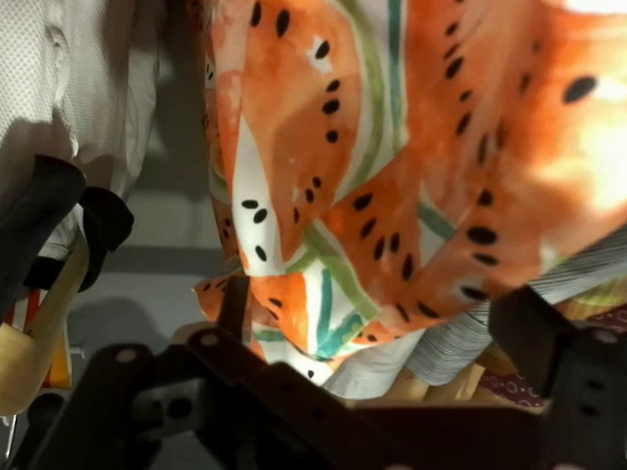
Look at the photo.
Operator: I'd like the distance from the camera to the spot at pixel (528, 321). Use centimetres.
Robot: 13.8 centimetres
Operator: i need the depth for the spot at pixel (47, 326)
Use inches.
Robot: 11.0 inches
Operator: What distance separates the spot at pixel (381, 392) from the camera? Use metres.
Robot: 0.236 metres
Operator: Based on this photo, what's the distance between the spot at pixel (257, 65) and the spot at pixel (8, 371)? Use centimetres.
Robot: 21.2 centimetres
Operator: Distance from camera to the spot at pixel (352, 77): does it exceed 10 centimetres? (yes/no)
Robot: yes
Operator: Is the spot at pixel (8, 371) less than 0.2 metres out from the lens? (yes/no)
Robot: no
